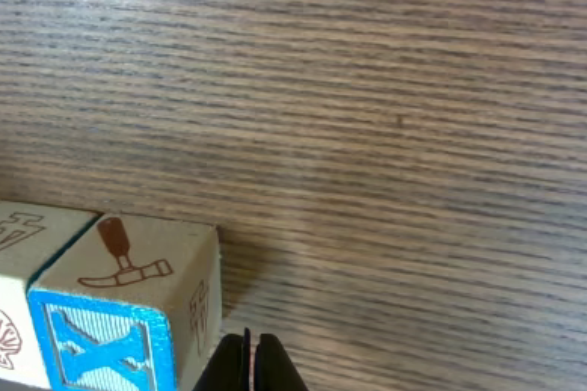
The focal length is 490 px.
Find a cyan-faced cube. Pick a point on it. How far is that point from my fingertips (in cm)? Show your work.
Where the fingertips would meet: pixel (249, 356), depth ≈ 9.5 cm
Cyan-faced cube: pixel (126, 298), depth ≈ 9.0 cm
Ahead = object depth - fingertip depth = 9.0 - 9.5 = -0.5 cm
Right of the fingertips ≈ -2.3 cm
Down from the fingertips ≈ -1.2 cm
Total distance = √(ahead² + right² + down²) = √((-0.5)² + (-2.3)² + (-1.2)²) = 2.6 cm
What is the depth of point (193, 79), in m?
0.099
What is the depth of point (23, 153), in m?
0.118
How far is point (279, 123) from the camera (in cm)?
9.9
